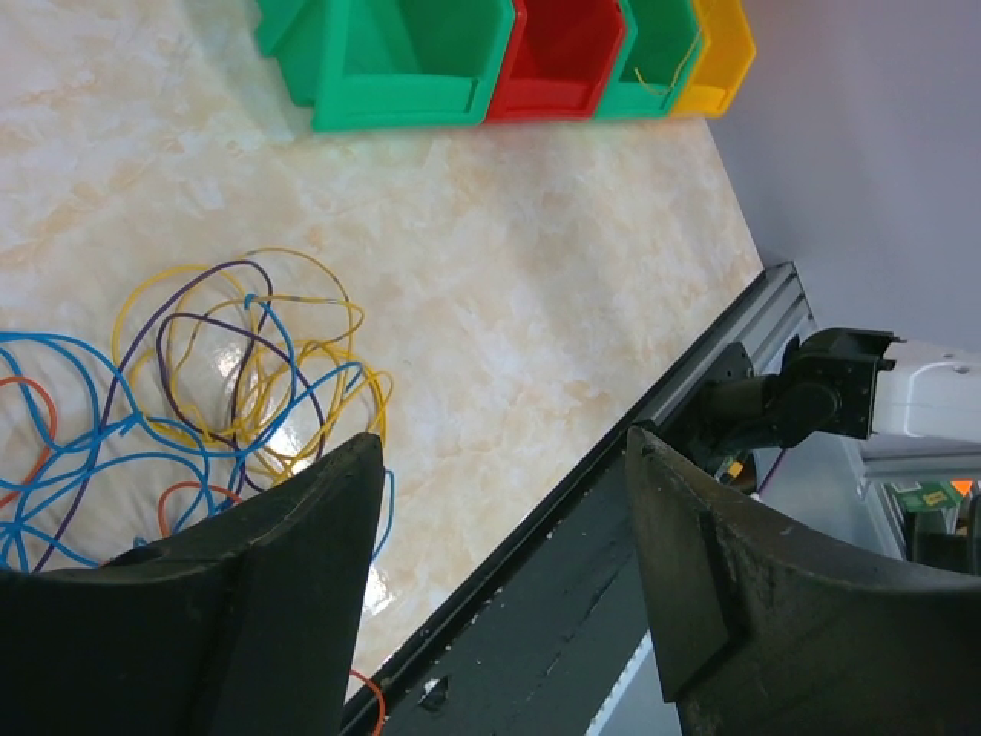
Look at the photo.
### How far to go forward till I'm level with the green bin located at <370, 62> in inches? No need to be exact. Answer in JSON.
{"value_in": 12}

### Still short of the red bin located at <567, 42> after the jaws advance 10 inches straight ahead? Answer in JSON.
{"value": true}

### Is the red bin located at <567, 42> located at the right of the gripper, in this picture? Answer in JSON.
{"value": true}

